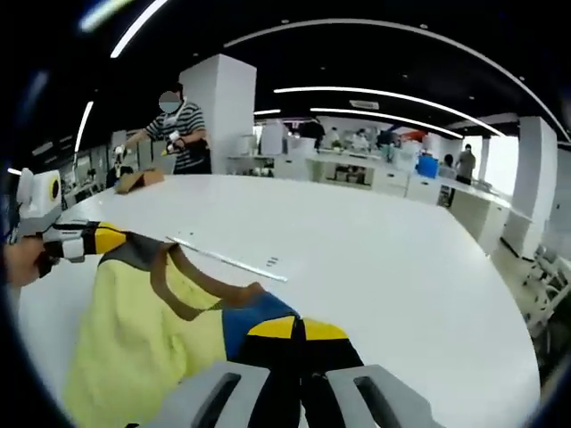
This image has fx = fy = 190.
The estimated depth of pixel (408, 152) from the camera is 5.4 ft.
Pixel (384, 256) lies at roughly 1.0 ft from the camera.
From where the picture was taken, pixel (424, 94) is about 9.2 ft away.
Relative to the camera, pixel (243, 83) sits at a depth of 7.7 ft.
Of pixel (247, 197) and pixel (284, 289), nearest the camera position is pixel (284, 289).
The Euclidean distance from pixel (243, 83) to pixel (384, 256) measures 11.0 ft.
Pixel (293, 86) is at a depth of 12.0 ft.
